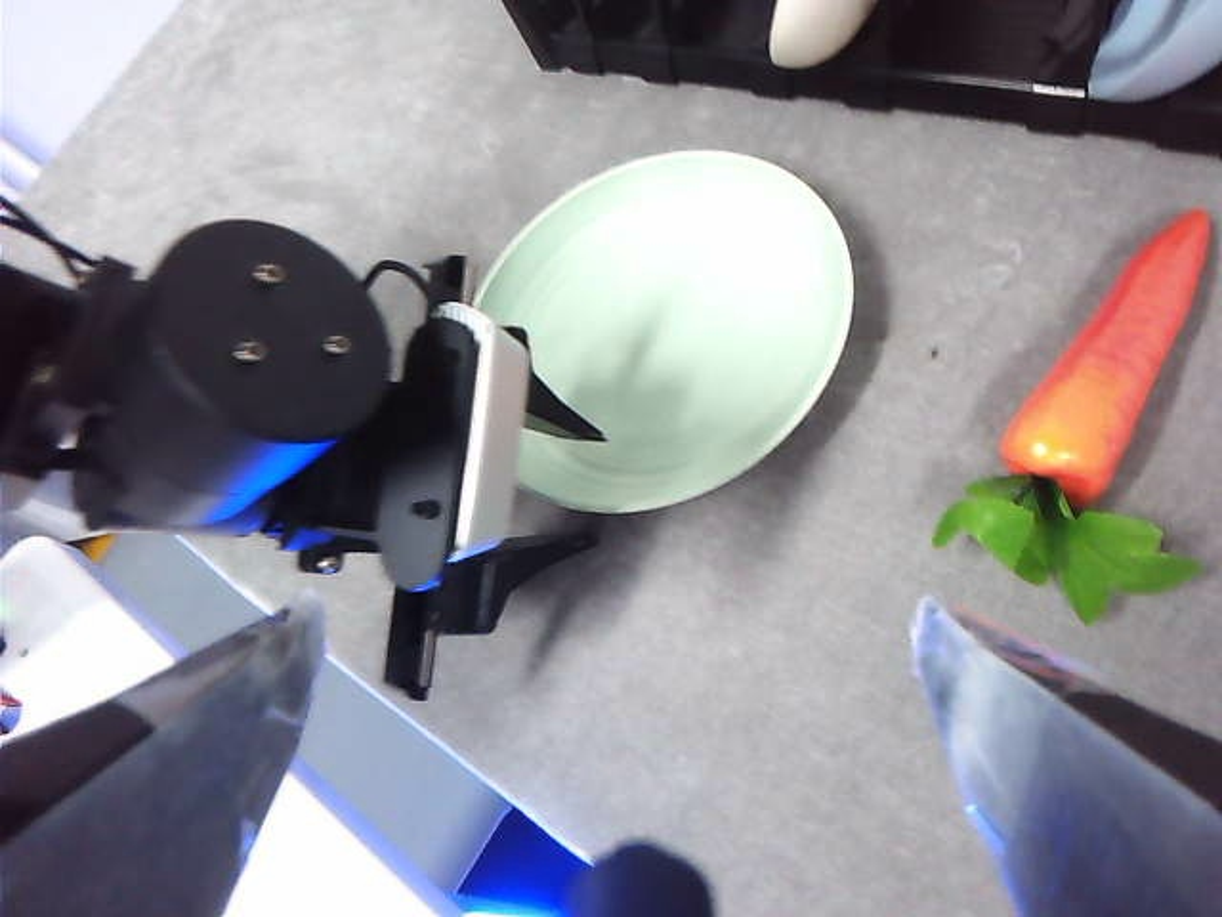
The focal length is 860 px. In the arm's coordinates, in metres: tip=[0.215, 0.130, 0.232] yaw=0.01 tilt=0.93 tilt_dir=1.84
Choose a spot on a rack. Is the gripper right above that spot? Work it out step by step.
Rack: pixel (650, 41)
Going straight down, the gripper lands at: (818, 815)
Gap right in the image ≈ -0.049 m
Gap up in the image ≈ 0.406 m
Image right, in the arm's axes = (cos(yaw), sin(yaw)) = (cos(0.01), sin(0.01)) = (1.000, 0.010)
Image up, in the arm's axes = (-sin(yaw), cos(yaw)) = (-0.010, 1.000)
Move = gap right · image right + gap up · image up = -0.049 · (1.000, 0.010) + 0.406 · (-0.010, 1.000) = (-0.053, 0.406) m
New position = tip + move = (0.215, 0.130) + (-0.053, 0.406) = (0.162, 0.536) m
Distance to move = √((-0.053)² + 0.406²) = 0.409 m
Lined up (within 0.02 m)? 0.409 ≥ 0.02, so no
